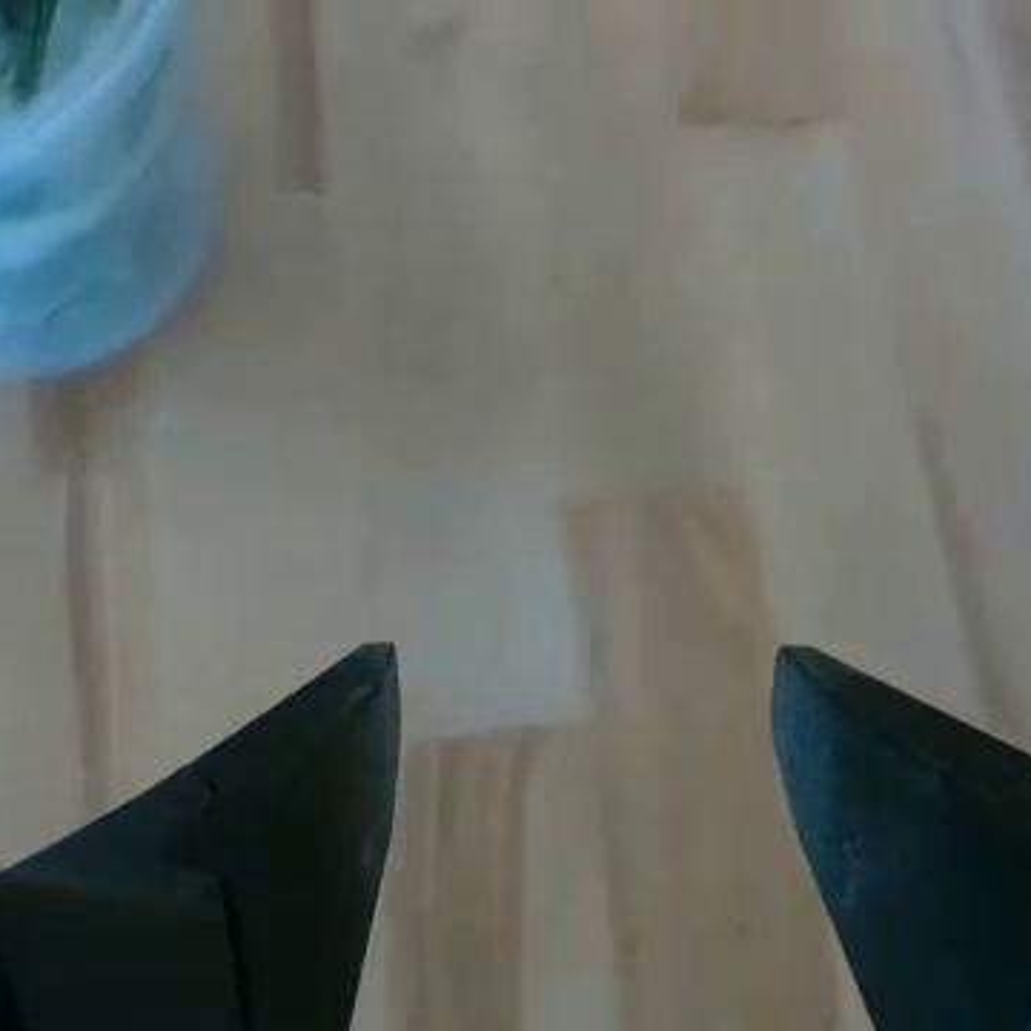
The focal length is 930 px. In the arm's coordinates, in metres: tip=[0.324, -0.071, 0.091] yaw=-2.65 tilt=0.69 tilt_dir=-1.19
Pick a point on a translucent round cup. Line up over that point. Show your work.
Translucent round cup: at (4, 259)
Spot straight below the gripper: (520, 753)
Gap right in the picture: about -0.086 m
Gap up in the picture: about 0.066 m
Picture right, in the arm's axes = (cos(yaw), sin(yaw)) = (cos(-2.65), sin(-2.65)) = (-0.882, -0.472)
Picture up, in the arm's axes = (-sin(yaw), cos(yaw)) = (0.472, -0.882)
Move = gap right * picture right + gap up * picture up = -0.086 * (-0.882, -0.472) + 0.066 * (0.472, -0.882) = (0.107, -0.018) m
New position = tip + move = (0.324, -0.071) + (0.107, -0.018) = (0.431, -0.089) m
Distance to move = sqrt(0.107^2 + (-0.018)^2) = 0.109 m
Already lined up (within 0.02 m)? 0.109 >= 0.02, so no
